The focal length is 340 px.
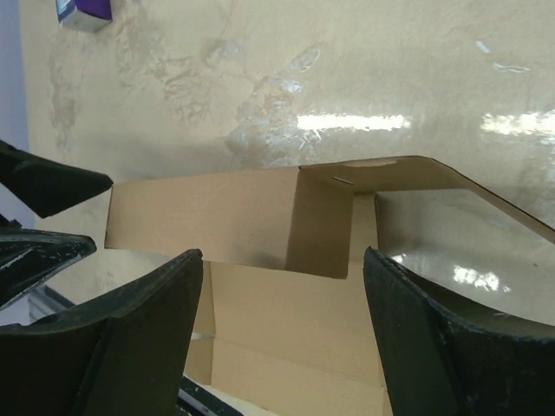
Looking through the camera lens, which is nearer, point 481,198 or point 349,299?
point 481,198

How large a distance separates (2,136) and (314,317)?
2.053ft

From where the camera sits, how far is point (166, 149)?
360 millimetres

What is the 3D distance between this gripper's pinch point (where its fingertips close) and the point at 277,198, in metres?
0.029

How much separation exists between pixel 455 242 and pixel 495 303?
0.041 meters

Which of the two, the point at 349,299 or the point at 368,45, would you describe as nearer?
the point at 368,45

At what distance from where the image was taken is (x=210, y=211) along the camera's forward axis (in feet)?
0.621

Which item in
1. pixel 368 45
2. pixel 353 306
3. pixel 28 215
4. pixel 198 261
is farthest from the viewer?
pixel 28 215

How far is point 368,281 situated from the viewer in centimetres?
13.6

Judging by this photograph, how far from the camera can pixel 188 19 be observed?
1.049 ft

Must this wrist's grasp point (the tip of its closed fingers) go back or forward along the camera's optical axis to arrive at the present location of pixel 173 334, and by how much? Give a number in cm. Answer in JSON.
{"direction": "back", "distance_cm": 3.8}

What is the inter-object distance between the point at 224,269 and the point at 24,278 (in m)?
0.155

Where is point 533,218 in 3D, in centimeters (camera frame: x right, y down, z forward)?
(13.3, 0.3, 18.0)

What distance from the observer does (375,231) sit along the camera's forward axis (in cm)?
23.6

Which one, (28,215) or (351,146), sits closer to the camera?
(351,146)

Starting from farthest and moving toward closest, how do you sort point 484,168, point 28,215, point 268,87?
point 28,215 → point 268,87 → point 484,168

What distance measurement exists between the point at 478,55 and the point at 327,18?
0.344ft

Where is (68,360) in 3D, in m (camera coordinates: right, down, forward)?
(-0.037, 0.025, 0.057)

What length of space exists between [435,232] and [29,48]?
656mm

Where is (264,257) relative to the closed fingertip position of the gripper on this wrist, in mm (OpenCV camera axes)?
(-8, 3, 11)

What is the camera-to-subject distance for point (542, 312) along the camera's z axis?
0.605 feet

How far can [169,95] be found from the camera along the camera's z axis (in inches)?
13.70

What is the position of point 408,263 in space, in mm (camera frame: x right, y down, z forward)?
(82, 33, 225)

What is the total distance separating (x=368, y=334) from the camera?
247 mm

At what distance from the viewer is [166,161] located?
0.363 meters

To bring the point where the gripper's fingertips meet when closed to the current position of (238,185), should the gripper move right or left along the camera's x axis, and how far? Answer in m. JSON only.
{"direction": "left", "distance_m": 0.023}

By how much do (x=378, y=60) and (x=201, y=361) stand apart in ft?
1.057
